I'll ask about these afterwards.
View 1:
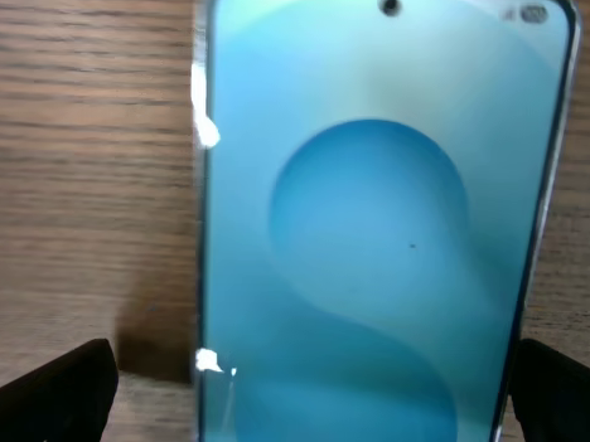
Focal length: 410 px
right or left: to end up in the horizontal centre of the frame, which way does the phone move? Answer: Left.
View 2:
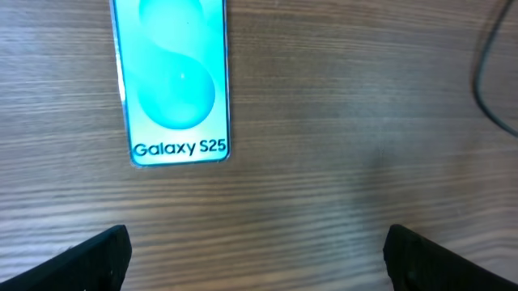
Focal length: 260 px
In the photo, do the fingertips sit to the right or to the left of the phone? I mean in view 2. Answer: Right.
